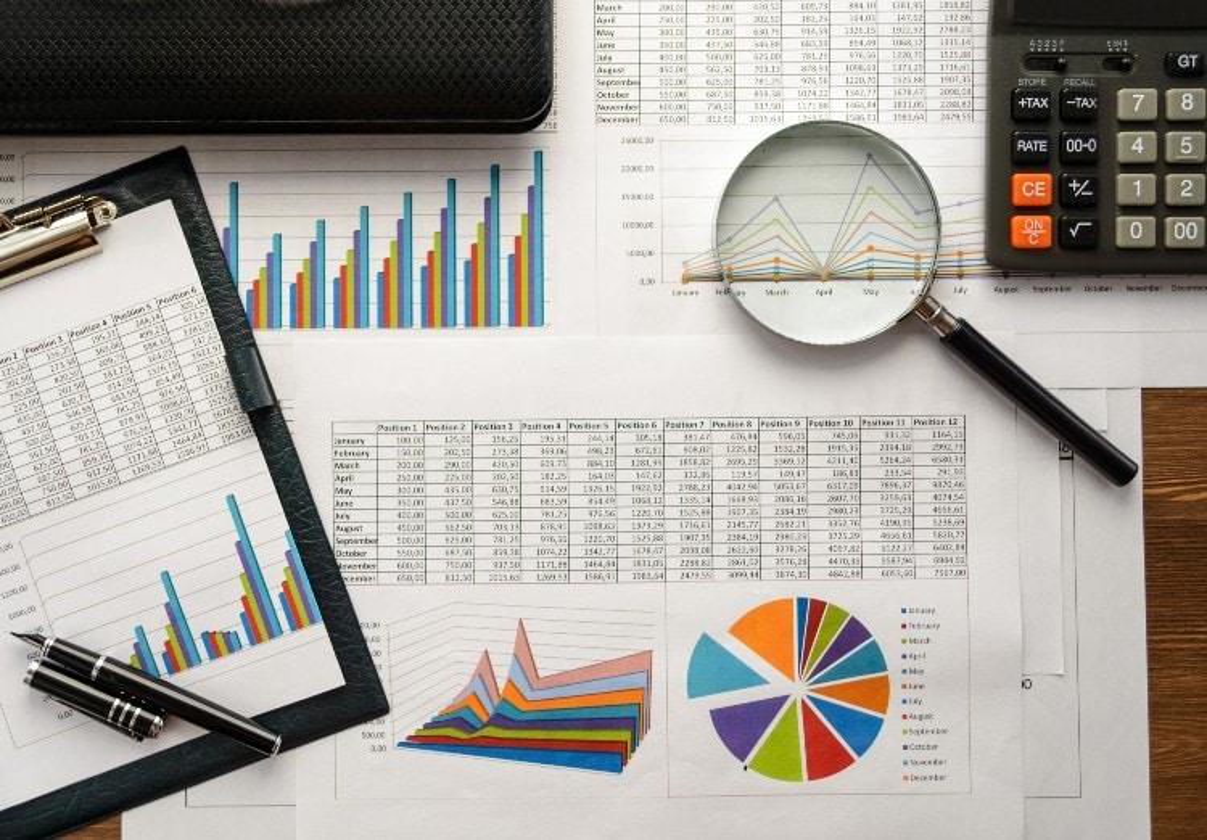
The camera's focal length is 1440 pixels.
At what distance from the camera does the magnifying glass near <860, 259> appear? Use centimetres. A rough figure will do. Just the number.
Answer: 59
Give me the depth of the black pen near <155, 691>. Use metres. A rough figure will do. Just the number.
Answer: 0.58
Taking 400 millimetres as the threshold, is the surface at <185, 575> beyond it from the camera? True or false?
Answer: true
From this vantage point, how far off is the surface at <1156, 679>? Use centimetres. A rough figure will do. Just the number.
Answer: 60
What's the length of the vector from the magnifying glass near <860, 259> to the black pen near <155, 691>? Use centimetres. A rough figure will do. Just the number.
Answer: 34
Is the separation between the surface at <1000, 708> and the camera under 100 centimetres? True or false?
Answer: true
